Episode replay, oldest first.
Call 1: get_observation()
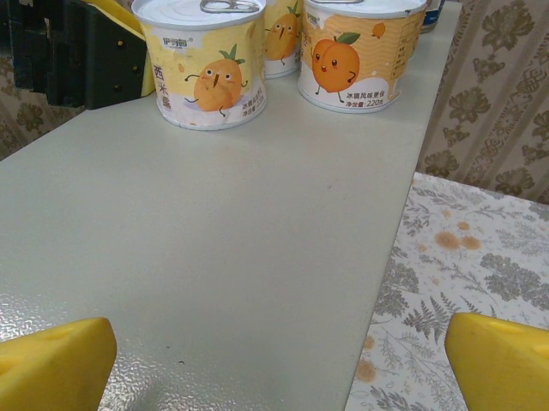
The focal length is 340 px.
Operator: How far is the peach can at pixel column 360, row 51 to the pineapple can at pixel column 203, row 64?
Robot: about 9.0 centimetres
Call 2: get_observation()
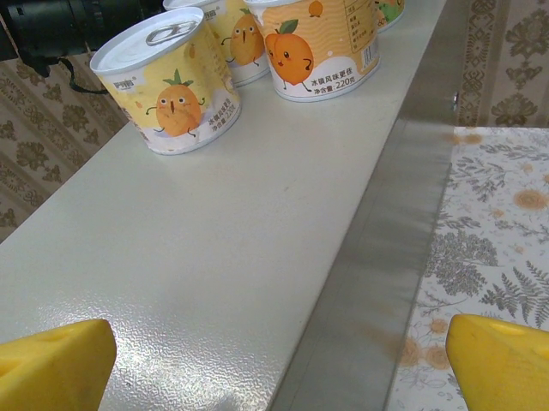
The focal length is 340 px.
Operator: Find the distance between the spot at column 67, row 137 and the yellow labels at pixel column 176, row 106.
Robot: about 80.2 centimetres
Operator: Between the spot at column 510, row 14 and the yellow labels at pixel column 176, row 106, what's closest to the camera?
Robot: the yellow labels at pixel column 176, row 106
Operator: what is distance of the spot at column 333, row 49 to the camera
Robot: about 18.7 centimetres
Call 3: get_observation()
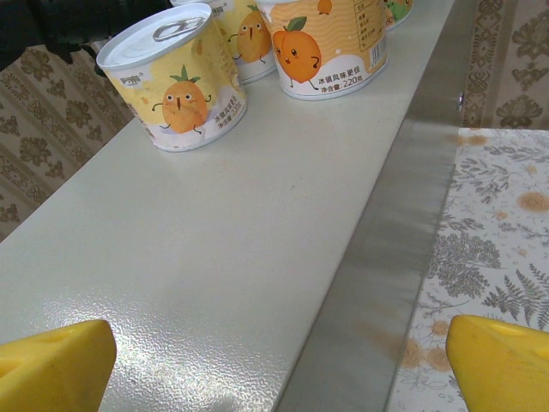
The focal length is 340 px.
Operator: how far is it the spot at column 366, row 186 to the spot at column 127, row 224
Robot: about 13.0 centimetres
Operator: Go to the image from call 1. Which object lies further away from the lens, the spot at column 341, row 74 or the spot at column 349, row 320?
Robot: the spot at column 341, row 74
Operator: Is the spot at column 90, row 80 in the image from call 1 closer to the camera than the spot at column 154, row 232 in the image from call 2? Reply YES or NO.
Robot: NO
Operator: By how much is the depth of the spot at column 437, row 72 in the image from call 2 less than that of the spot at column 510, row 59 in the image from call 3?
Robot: 27.1 centimetres
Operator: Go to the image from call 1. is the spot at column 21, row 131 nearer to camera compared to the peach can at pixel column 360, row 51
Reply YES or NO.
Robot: NO
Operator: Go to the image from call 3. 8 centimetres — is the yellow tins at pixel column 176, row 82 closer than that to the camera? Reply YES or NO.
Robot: NO
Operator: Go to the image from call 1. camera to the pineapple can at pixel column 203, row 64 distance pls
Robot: about 17.9 centimetres
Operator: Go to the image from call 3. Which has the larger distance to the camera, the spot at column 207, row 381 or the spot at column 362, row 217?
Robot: the spot at column 362, row 217
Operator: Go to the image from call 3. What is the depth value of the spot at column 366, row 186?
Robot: about 15.3 centimetres
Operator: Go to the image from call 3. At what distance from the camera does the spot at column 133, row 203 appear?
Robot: about 19.7 centimetres
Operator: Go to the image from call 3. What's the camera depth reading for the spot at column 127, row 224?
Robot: about 18.6 centimetres
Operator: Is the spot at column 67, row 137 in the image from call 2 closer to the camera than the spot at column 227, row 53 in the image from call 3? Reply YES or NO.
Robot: NO
